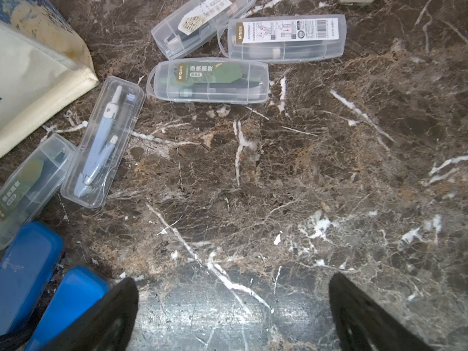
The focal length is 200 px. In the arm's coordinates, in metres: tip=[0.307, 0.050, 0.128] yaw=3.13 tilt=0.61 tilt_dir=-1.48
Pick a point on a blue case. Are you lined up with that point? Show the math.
Blue case: pixel (23, 273)
Going straight down, the gripper lands at: (240, 241)
Error right in the image ≈ -0.227 m
Error up in the image ≈ -0.033 m
Image right, in the arm's axes = (cos(yaw), sin(yaw)) = (cos(3.13), sin(3.13)) = (-1.000, 0.012)
Image up, in the arm's axes = (-sin(yaw), cos(yaw)) = (-0.012, -1.000)
Move = error right · image right + error up · image up = -0.227 · (-1.000, 0.012) + (-0.033) · (-0.012, -1.000) = (0.227, 0.030) m
Target = tip + move = (0.307, 0.050) + (0.227, 0.030) = (0.534, 0.080) m
Length of the move = √(0.227² + 0.030²) = 0.229 m
Lined up (within 0.02 m)? 0.229 ≥ 0.02, so no
